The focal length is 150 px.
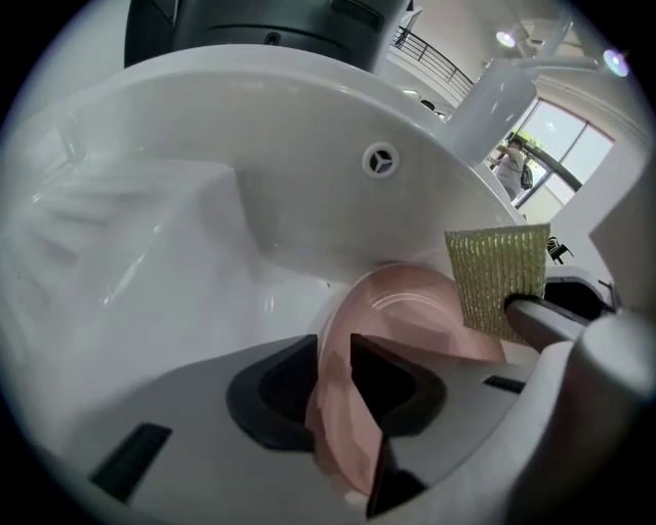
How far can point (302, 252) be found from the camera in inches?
5.59

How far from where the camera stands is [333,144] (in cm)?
8.5

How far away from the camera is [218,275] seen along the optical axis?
0.268ft

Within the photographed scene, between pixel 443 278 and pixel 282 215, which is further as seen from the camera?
pixel 443 278

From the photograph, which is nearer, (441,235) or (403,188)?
(403,188)

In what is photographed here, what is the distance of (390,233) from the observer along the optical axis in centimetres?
14.3

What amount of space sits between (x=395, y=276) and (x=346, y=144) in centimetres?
12.9

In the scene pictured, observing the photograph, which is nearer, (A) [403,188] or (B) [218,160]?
(B) [218,160]

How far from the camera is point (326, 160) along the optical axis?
0.093m

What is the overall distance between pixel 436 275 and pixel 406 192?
4.32 inches

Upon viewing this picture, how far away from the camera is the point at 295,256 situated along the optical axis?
14.2cm

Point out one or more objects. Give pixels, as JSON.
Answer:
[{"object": "pink plate", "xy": [411, 309]}, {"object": "sink", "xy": [155, 256]}]

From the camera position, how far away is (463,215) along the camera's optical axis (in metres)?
0.132

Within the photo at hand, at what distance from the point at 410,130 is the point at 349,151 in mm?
46

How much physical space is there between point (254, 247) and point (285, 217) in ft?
0.118

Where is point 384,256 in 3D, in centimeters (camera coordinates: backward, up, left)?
(-16.0, 0.5, -5.8)

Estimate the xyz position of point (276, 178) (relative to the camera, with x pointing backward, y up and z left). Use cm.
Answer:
(-9.6, 5.7, 3.7)

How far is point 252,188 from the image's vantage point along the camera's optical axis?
9.6 cm
